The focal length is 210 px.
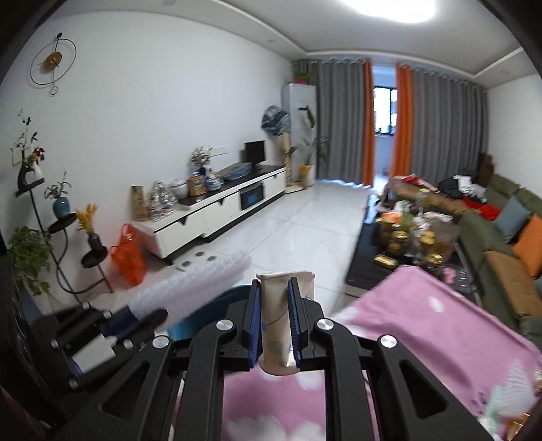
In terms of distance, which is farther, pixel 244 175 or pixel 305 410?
pixel 244 175

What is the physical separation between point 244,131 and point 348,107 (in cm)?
192.5

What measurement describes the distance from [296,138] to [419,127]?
2.17 meters

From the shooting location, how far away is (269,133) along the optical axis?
299.3cm

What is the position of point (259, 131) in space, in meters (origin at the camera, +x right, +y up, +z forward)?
(-0.195, 1.526, 2.794)

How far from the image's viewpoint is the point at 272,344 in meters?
0.13

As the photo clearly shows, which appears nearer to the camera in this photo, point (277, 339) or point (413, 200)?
point (277, 339)

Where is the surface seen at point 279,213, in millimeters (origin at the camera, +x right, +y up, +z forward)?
(84, 263, 2473)

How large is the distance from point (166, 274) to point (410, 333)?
5.330 feet

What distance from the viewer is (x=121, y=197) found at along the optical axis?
135.9cm

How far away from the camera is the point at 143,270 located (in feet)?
4.58

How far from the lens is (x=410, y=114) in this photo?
2424 mm

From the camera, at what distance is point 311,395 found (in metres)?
0.17

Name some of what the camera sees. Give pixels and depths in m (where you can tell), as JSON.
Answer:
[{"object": "white TV cabinet", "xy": [216, 210], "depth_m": 1.912}, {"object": "orange plastic bag", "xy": [128, 254], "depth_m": 1.226}, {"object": "cluttered coffee table", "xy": [413, 233], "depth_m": 0.868}, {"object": "beige paper cup", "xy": [283, 305], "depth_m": 0.125}, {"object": "plant stand", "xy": [64, 237]}]

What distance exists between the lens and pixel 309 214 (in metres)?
2.45

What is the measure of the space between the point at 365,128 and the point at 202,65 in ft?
8.89

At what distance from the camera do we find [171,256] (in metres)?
1.68

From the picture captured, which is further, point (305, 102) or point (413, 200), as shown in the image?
point (305, 102)
